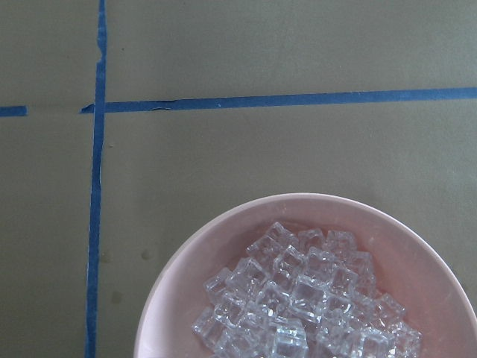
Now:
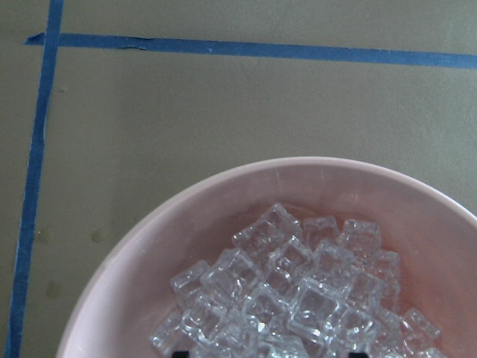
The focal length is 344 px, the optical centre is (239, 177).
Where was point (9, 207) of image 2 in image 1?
[79, 237]
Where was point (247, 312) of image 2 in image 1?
[260, 302]
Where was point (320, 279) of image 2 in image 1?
[312, 275]
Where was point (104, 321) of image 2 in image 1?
[162, 313]
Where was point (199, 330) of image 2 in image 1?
[226, 317]
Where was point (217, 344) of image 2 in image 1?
[239, 327]
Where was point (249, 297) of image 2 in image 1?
[260, 292]
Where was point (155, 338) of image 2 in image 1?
[195, 327]
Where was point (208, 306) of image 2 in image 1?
[232, 300]
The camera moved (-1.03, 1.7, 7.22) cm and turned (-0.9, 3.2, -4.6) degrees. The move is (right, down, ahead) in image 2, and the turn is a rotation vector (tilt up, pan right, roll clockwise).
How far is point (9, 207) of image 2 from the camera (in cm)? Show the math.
Match in image 1: (79, 237)
Lens distortion: small
With the camera's turn undone = (79, 237) rotated by (0.9, -3.2, 4.6) degrees = (51, 219)
Shift in x = 51 − 9 = 42 px
Pixels from centre = 51 − 239 = -188 px
Depth = (focal length × move right − pixels from centre × move ahead) ÷ shift = (344 × (-1.03) − (-188) × 7.22) ÷ 42 = (-354.32 − (-1357.36)) ÷ 42 = 1003.04 ÷ 42 = 23.9 cm
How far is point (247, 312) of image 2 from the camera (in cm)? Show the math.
Match in image 1: (260, 302)
Lens distortion: small
With the camera's turn undone = (260, 302) rotated by (0.9, -3.2, 4.6) degrees = (231, 296)
Shift in x = 231 − 247 = -16 px
Pixels from centre = 231 − 239 = -8 px
Depth = (focal length × move right − pixels from centre × move ahead) ÷ shift = (344 × (-1.03) − (-8) × 7.22) ÷ (-16) = (-354.32 − (-57.76)) ÷ (-16) = -296.56 ÷ (-16) = 18.5 cm
